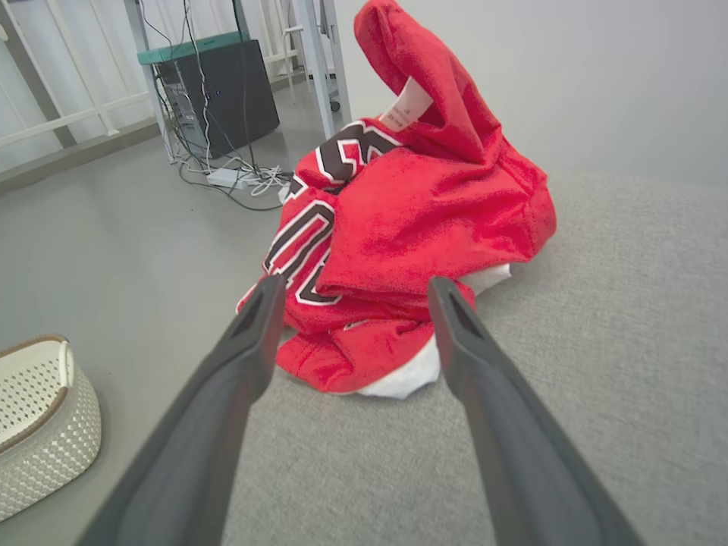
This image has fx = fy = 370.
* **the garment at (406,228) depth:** 20.7cm.
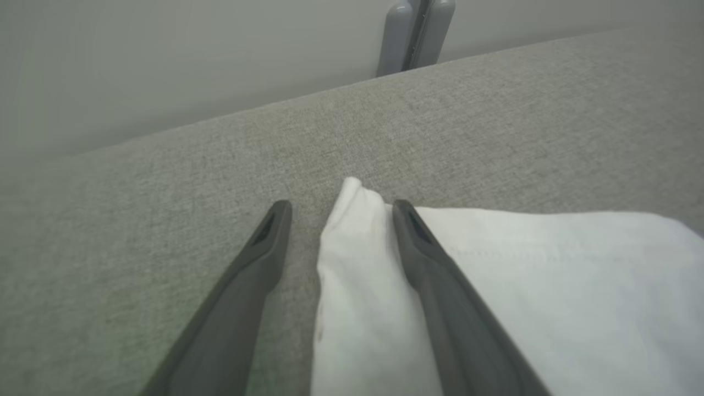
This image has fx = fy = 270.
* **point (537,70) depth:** 16.0cm.
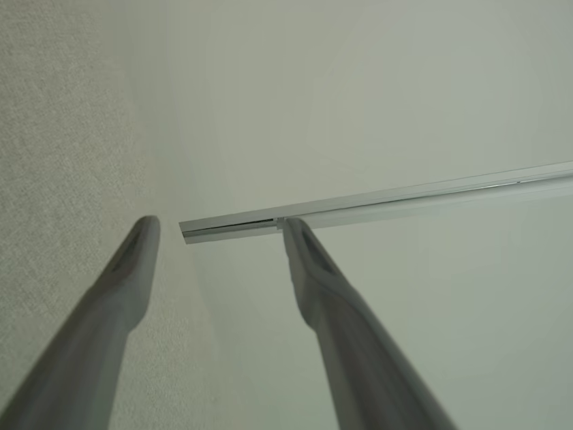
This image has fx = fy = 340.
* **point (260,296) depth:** 87.9cm.
